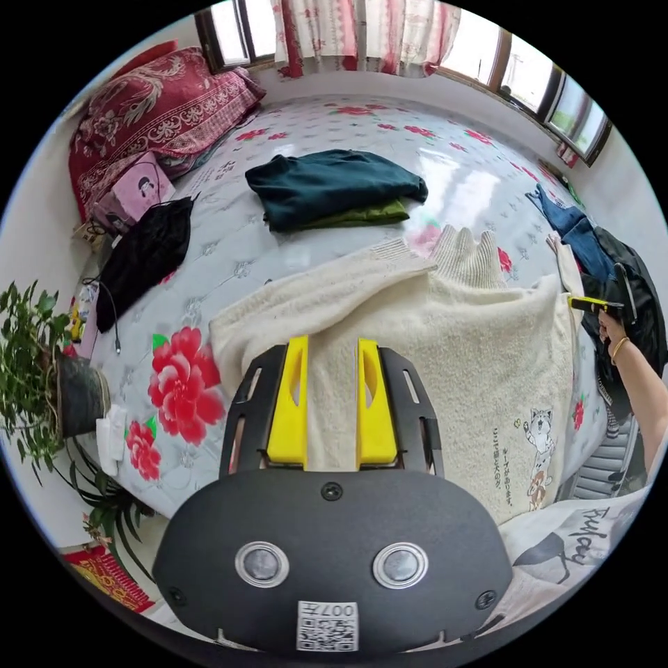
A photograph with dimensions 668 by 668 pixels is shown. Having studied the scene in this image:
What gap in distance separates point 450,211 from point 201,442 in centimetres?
65.9

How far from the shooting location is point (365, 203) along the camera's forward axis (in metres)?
0.31

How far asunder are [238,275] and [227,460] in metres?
0.32

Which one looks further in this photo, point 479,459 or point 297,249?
point 297,249

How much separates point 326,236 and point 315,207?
0.06 m

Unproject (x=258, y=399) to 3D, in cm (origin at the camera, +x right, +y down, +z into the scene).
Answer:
(-3.4, 2.6, 7.9)

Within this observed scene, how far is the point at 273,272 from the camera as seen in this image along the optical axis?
304 mm

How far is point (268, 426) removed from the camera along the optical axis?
0.228ft

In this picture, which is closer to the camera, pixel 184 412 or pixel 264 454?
pixel 264 454

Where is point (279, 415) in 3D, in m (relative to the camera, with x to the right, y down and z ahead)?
(-0.024, 0.031, 0.074)

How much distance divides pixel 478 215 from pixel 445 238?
0.19 meters

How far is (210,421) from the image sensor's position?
247mm

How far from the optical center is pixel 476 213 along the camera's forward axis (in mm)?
341

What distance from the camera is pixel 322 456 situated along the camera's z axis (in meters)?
0.23

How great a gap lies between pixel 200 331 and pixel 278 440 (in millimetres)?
305

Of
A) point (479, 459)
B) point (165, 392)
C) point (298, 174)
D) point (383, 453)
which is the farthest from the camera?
point (298, 174)

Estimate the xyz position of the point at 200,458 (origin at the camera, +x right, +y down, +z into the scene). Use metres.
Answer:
(-0.219, 0.189, 0.232)

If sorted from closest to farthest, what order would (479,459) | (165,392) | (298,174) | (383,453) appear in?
1. (383,453)
2. (479,459)
3. (165,392)
4. (298,174)

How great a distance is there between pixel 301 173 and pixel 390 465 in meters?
0.48

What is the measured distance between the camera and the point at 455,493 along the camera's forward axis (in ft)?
0.14

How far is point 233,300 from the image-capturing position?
29.2cm

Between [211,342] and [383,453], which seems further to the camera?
[211,342]

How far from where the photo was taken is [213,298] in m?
0.30
